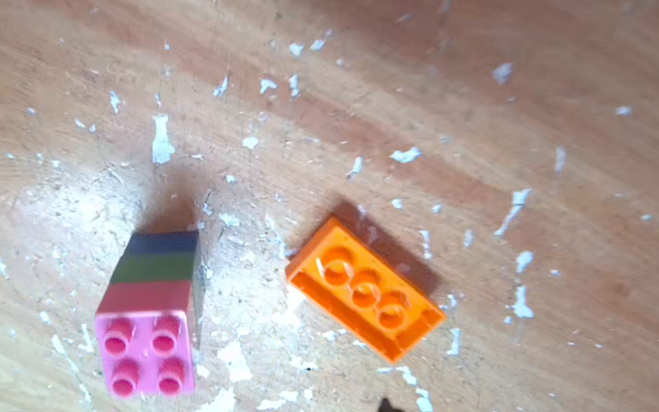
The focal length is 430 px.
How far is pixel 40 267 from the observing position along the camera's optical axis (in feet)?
0.585

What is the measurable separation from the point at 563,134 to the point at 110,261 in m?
0.199

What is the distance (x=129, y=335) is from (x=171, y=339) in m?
0.014

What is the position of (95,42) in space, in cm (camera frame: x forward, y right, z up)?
(15.2, -9.2, 6.1)

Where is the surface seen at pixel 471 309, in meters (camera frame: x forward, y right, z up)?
(0.231, 0.062, -0.045)

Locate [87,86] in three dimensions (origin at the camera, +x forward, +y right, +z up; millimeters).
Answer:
(157, -98, 46)

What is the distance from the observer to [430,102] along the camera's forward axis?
0.624ft

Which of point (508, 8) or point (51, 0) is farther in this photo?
point (508, 8)

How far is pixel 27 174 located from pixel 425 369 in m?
0.210

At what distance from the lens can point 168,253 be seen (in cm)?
16.9

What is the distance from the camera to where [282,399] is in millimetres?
231

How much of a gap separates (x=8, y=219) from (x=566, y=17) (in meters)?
0.242

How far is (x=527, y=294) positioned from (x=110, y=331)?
0.187 meters

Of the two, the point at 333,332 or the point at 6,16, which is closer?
the point at 6,16

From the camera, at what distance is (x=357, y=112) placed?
0.608ft

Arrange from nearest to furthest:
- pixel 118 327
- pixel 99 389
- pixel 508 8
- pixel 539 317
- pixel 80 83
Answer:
pixel 118 327, pixel 80 83, pixel 508 8, pixel 99 389, pixel 539 317

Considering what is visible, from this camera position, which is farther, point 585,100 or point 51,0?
point 585,100

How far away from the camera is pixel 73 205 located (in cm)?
17.2

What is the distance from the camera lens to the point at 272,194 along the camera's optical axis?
190mm

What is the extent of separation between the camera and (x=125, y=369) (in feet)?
0.449

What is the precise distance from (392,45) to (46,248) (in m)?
0.172

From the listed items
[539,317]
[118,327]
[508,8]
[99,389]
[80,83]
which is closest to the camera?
[118,327]

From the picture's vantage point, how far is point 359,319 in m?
0.211
